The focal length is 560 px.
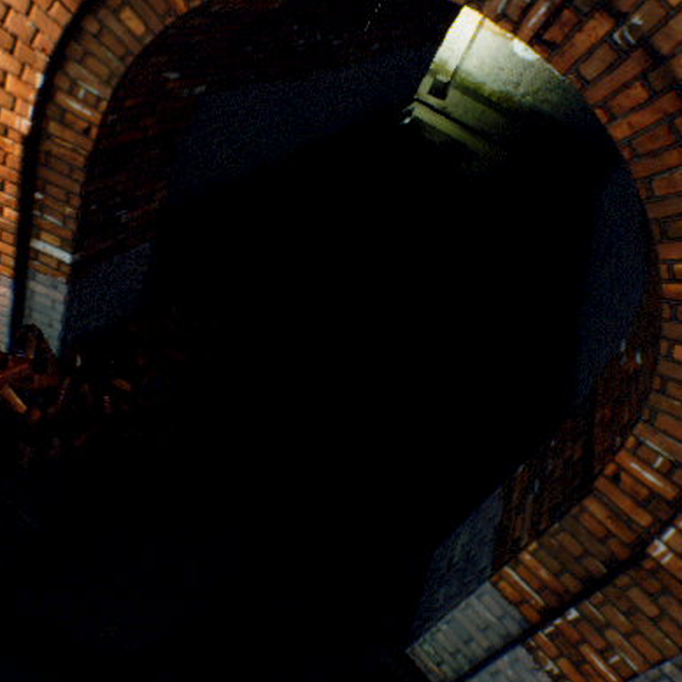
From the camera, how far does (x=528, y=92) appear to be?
1545 centimetres

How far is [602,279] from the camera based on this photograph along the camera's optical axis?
7709mm

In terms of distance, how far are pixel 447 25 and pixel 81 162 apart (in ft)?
33.9

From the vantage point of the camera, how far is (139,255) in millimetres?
4349

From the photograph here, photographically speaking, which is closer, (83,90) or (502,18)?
(502,18)

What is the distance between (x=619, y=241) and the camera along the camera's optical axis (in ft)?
26.2

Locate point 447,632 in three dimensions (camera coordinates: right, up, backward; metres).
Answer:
(0.66, -1.78, -3.85)

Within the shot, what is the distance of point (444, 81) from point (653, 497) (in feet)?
50.3

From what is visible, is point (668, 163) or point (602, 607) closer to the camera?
point (668, 163)

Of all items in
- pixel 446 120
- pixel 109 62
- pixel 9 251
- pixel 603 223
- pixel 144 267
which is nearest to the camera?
pixel 109 62

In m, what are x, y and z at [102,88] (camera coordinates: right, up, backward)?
(-1.29, 1.37, -2.82)

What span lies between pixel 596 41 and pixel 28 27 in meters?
2.59

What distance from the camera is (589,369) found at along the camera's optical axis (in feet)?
20.2

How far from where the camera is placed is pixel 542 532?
3.16m

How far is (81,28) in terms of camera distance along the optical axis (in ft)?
8.58

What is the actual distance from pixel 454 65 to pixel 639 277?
39.3 feet

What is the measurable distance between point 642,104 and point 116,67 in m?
2.47

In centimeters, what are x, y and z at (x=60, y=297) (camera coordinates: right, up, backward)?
(-198, 33, -388)

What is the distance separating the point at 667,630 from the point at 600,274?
20.1 ft

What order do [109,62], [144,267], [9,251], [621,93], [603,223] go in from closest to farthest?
1. [621,93]
2. [109,62]
3. [9,251]
4. [144,267]
5. [603,223]

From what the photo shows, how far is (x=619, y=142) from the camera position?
2.12m

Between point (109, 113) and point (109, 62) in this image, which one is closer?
point (109, 62)

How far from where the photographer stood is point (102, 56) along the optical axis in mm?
2704
